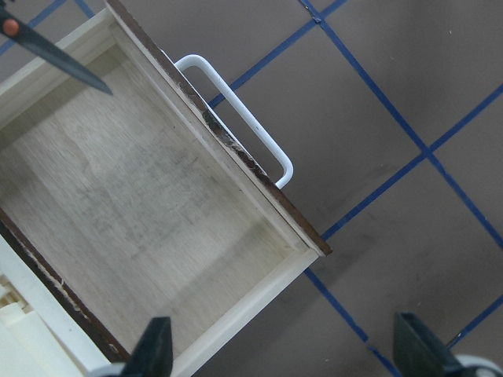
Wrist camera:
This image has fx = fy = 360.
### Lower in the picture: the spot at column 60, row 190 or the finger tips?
the finger tips

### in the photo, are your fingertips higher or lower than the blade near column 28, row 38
lower

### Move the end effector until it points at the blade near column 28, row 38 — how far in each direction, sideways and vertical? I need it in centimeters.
16.1 to the left and 15.0 up

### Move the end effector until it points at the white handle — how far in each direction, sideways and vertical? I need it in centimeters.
7.7 to the left and 17.0 up

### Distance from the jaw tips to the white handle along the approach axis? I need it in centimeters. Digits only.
23.2

